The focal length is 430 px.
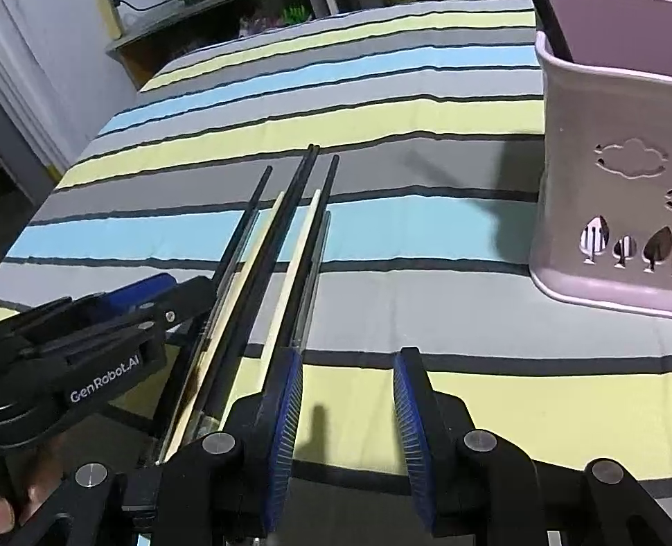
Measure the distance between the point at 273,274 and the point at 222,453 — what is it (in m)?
0.163

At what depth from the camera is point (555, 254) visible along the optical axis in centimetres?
16.4

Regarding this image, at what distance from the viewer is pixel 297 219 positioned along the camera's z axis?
255 millimetres

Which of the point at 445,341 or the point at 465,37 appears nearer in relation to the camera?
the point at 445,341

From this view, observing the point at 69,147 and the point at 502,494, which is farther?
the point at 69,147

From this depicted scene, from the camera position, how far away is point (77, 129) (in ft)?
3.630

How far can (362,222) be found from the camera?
237 millimetres

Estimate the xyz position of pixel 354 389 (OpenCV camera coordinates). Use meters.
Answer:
(0.008, 0.050, 0.178)

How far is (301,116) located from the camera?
0.331 metres

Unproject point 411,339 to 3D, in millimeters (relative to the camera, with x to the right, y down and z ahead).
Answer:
(33, 29, 185)

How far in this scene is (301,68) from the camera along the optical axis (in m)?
0.400

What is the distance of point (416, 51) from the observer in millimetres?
355

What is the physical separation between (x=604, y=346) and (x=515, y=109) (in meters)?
0.182

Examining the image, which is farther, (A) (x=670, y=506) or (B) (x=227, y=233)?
(B) (x=227, y=233)

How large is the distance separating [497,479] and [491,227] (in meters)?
0.164

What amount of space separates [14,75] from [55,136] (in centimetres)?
25.3

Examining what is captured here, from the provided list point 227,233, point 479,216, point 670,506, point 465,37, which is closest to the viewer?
point 670,506

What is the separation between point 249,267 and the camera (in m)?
0.241

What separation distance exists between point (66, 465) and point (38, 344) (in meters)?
0.076

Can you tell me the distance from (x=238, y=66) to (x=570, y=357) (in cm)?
47.6

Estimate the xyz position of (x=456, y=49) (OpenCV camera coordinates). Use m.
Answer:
(0.110, -0.204, 0.341)

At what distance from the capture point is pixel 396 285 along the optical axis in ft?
0.670

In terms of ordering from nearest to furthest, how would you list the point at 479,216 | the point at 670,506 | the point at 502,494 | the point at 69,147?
the point at 502,494 < the point at 670,506 < the point at 479,216 < the point at 69,147
